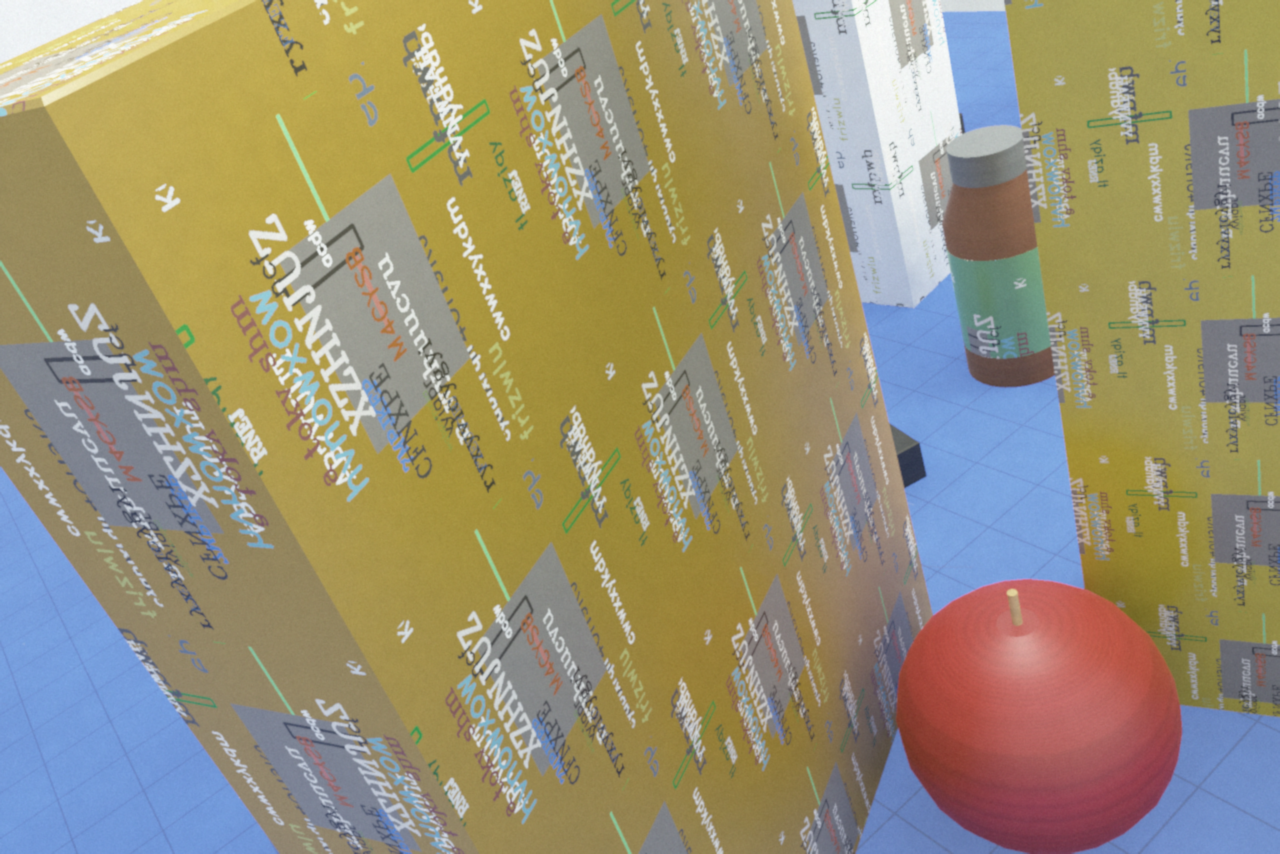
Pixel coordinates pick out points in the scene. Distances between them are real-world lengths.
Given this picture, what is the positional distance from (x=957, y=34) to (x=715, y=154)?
75.4 centimetres

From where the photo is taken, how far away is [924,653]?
0.994 ft

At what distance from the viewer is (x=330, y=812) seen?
19.5 centimetres

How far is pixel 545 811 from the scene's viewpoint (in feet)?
0.64

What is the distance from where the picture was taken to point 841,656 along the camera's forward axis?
1.038 ft

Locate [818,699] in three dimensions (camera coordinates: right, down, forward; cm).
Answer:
(4.7, 7.2, 30.2)

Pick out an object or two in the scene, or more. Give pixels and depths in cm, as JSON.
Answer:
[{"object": "bottle", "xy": [996, 259], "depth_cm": 46.2}]

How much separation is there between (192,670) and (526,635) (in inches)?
2.11

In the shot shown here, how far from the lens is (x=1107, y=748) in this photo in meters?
0.27

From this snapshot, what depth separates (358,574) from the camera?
0.517 ft

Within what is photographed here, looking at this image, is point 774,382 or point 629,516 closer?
point 629,516

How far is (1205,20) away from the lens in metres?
0.23

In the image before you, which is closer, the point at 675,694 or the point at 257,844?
the point at 675,694

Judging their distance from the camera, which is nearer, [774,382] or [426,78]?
[426,78]

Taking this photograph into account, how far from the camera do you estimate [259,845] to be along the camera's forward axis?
40.2 cm

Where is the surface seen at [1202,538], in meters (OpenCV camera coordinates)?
(0.146, 0.029, 0.298)

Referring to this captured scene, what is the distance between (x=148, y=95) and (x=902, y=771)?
11.46 inches

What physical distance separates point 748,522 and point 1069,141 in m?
0.11
